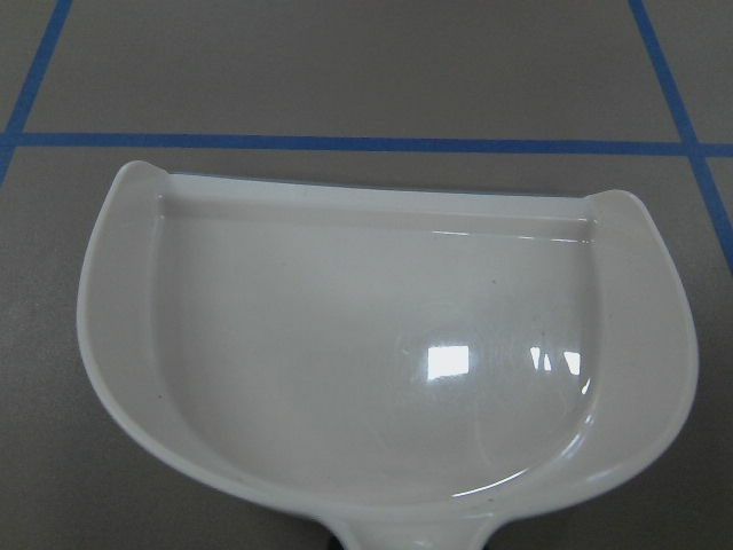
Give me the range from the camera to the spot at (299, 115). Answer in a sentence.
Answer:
Relative to the camera, the spot at (299, 115) sits at a depth of 31.5 centimetres.
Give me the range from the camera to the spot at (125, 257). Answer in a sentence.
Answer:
Relative to the camera, the spot at (125, 257) sits at a depth of 24.2 centimetres.
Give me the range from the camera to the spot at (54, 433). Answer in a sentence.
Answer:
Relative to the camera, the spot at (54, 433) sits at a depth of 22.9 centimetres.
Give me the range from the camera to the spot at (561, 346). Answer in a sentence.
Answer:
Relative to the camera, the spot at (561, 346) sits at a depth of 24.5 centimetres.
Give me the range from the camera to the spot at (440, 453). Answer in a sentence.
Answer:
Relative to the camera, the spot at (440, 453) sits at a depth of 22.2 centimetres.
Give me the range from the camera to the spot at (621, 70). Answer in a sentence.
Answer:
Relative to the camera, the spot at (621, 70) sits at a depth of 34.1 centimetres.
